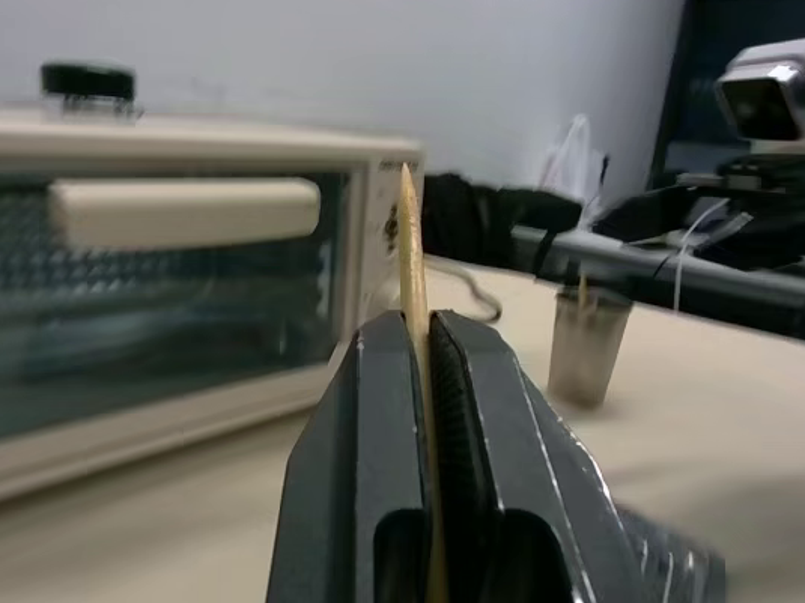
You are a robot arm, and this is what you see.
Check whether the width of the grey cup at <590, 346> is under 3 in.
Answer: Yes
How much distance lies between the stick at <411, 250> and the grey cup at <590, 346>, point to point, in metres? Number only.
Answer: 0.400
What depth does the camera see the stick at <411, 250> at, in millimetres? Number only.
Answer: 110
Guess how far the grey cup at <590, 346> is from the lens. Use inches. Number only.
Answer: 18.5
